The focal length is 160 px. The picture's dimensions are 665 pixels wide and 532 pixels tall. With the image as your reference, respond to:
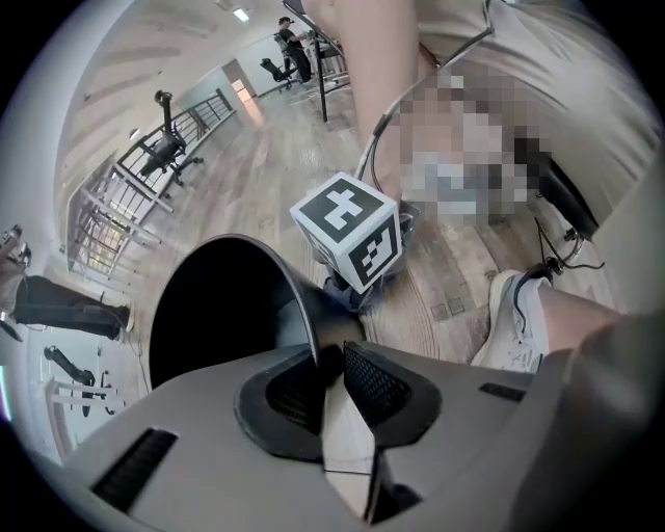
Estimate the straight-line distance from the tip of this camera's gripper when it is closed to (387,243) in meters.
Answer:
0.09

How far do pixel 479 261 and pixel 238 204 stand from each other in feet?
2.79

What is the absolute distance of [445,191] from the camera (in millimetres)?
306

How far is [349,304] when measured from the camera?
0.26m

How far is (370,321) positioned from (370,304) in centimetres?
3.3

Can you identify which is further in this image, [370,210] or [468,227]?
[468,227]

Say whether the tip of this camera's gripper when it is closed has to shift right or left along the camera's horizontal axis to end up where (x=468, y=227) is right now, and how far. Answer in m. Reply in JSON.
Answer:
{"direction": "right", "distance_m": 0.319}

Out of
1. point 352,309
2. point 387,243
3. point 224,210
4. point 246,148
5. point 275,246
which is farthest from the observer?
point 246,148

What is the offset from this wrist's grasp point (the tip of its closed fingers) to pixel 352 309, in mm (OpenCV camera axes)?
(26, 22, 155)

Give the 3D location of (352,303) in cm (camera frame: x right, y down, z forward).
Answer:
(3.2, 6.4, 25.6)

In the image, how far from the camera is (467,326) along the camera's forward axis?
236mm

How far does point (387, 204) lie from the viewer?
0.11m

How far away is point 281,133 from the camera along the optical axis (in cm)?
84.7

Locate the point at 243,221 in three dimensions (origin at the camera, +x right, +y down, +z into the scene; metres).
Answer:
(-0.340, -0.167, 0.536)

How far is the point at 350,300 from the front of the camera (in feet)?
0.83

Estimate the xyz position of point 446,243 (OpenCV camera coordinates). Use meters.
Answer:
(0.256, -0.050, 0.309)

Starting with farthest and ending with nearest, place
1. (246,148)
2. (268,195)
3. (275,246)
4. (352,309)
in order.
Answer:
(246,148), (268,195), (275,246), (352,309)

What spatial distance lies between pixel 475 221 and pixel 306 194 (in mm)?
500

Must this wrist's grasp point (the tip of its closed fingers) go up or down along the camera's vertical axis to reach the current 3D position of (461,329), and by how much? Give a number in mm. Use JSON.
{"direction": "down", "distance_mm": 69}

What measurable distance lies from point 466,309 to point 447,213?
235mm

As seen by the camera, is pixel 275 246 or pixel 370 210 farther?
pixel 275 246

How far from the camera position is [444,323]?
0.25 meters

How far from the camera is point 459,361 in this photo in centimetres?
21.7

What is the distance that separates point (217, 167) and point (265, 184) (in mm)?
850

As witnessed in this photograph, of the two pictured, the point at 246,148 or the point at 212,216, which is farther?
the point at 246,148

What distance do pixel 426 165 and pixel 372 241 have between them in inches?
13.14

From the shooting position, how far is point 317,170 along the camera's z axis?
20.97 inches
